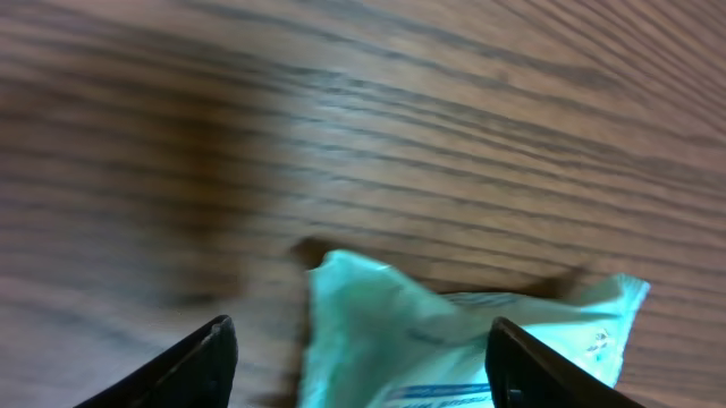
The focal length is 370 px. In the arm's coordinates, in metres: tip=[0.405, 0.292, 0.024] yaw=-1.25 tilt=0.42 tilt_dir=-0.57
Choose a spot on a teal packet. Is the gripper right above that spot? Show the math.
Teal packet: at (397, 350)
Where the gripper would land: (335, 301)
Error right in the picture ≈ 0.017 m
Error up in the picture ≈ -0.015 m
Picture right, in the arm's axes = (cos(yaw), sin(yaw)) = (cos(-1.25), sin(-1.25)) = (0.315, -0.949)
Picture up, in the arm's axes = (-sin(yaw), cos(yaw)) = (0.949, 0.315)
Move = error right · picture right + error up · picture up = 0.017 · (0.315, -0.949) + (-0.015) · (0.949, 0.315) = (-0.009, -0.021) m
New position = tip + move = (0.405, 0.292) + (-0.009, -0.021) = (0.396, 0.271) m
Distance to move = √((-0.009)² + (-0.021)²) = 0.023 m
Lined up (within 0.02 m)? 0.023 ≥ 0.02, so no
